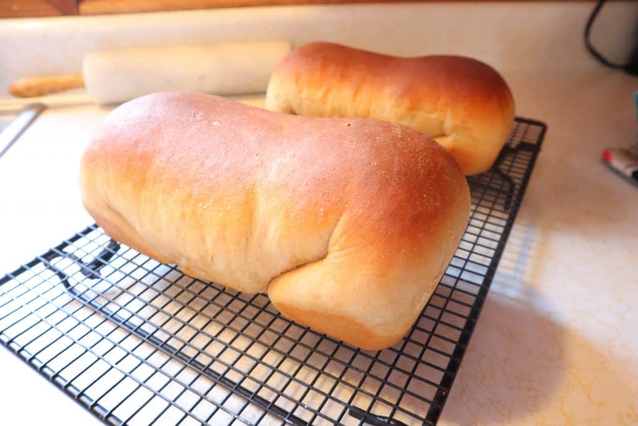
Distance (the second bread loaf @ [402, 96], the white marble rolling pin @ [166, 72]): 298 millimeters
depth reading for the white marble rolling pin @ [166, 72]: 742 millimeters
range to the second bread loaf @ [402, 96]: 589 millimeters
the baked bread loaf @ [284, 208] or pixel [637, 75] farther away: pixel [637, 75]
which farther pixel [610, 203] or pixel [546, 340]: pixel [610, 203]
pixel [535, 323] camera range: 484 millimeters
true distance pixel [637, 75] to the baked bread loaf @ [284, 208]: 605 millimeters
